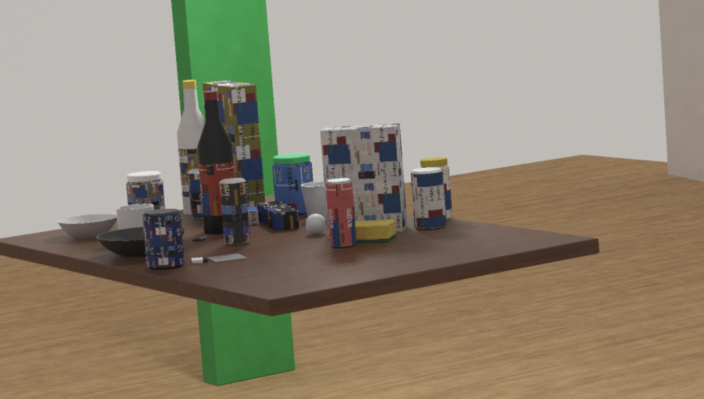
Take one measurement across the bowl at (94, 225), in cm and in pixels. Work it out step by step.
Actual size ≈ 11.4 cm
Edges: (61, 228), (114, 224)
Size in the image = √((114 - 61)² + (228 - 224)²) = 53 px
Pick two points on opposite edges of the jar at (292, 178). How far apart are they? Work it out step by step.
Actual size ≈ 12.3 cm
Edges: (291, 154), (295, 210)
Size in the image = √((295 - 291)² + (210 - 154)²) = 56 px
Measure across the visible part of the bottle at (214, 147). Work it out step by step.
Actual size ≈ 30.4 cm
Edges: (210, 90), (222, 234)
Size in the image = √((222 - 210)² + (234 - 90)²) = 144 px
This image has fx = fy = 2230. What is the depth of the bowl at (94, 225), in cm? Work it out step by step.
Depth = focal length × actual size / size in the image = 2230 × 11.4 / 53 = 479.7 cm
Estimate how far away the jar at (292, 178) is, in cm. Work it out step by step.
Depth = focal length × actual size / size in the image = 2230 × 12.3 / 56 = 489.8 cm
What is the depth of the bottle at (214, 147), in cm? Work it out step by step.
Depth = focal length × actual size / size in the image = 2230 × 30.4 / 144 = 470.8 cm
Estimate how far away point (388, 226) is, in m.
4.448
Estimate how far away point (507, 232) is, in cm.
446.0
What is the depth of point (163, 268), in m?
4.313
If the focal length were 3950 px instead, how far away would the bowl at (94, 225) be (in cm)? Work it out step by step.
Depth = focal length × actual size / size in the image = 3950 × 11.4 / 53 = 849.6 cm
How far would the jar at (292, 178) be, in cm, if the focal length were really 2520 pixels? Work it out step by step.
Depth = focal length × actual size / size in the image = 2520 × 12.3 / 56 = 553.5 cm
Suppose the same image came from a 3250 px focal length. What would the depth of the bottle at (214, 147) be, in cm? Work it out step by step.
Depth = focal length × actual size / size in the image = 3250 × 30.4 / 144 = 686.1 cm
